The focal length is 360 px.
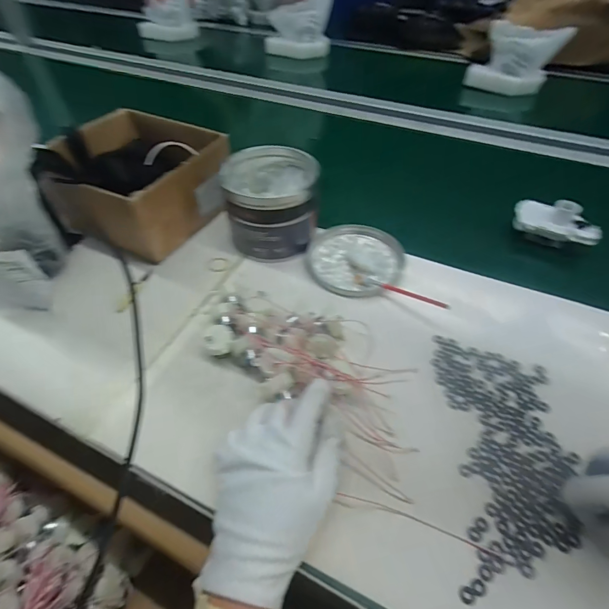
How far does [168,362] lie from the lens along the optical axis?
396 millimetres

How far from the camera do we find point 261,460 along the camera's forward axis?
0.926 ft

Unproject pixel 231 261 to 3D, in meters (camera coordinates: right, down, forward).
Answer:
(-0.100, -0.060, 0.501)

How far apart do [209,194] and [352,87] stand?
3.818ft

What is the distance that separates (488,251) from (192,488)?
1.342m

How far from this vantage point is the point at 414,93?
1290 mm

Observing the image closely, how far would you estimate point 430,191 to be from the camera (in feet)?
5.293

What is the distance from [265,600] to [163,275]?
378 millimetres

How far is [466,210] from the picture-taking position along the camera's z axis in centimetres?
143.5

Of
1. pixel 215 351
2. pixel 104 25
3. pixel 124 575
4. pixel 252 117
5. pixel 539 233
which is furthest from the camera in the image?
pixel 252 117

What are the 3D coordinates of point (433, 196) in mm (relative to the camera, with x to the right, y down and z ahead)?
(567, -476, 1601)

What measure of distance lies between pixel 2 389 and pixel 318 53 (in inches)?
44.45

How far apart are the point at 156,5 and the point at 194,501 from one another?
144.4cm

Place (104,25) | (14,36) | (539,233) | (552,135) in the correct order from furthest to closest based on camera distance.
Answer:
(104,25), (14,36), (552,135), (539,233)

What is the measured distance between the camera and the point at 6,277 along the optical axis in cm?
43.9

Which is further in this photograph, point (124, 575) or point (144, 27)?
point (144, 27)

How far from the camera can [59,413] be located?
366mm

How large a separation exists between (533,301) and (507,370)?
0.374 ft

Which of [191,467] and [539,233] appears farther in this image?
[539,233]

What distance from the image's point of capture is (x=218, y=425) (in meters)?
0.352

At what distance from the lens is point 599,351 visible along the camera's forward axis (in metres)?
0.393

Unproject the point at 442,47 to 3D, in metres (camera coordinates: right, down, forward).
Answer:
(0.423, -0.789, 1.118)
